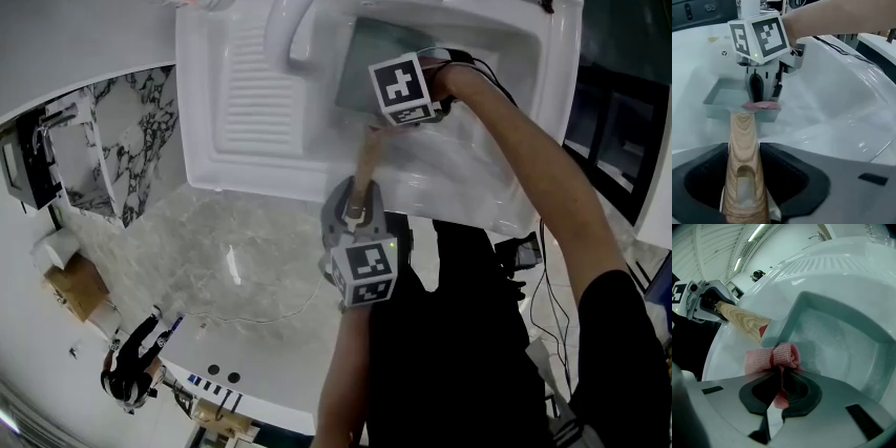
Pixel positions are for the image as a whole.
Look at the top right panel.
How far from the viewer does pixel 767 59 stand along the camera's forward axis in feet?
0.517

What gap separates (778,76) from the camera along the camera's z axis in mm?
214

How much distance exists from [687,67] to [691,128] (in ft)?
0.779

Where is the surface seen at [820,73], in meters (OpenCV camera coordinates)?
(0.107, -0.103, 0.334)

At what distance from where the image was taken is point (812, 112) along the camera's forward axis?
0.312 metres

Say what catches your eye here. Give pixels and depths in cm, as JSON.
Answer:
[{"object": "scrubber", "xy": [761, 107], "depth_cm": 22.1}]

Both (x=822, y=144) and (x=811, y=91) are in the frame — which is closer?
(x=822, y=144)

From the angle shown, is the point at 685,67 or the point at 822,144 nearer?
the point at 822,144

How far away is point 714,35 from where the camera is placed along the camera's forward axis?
10.91 inches

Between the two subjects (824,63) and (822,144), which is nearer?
(822,144)

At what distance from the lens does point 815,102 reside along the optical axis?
32.6cm

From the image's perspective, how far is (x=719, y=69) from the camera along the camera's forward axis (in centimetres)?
31.7

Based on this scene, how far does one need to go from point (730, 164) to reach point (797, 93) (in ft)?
0.927

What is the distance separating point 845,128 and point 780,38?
0.522ft

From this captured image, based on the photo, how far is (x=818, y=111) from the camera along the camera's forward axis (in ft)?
1.023

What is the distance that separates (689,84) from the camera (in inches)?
8.59

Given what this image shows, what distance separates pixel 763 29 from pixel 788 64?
0.080 metres

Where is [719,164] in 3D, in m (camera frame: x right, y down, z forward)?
(-0.050, 0.046, 0.086)
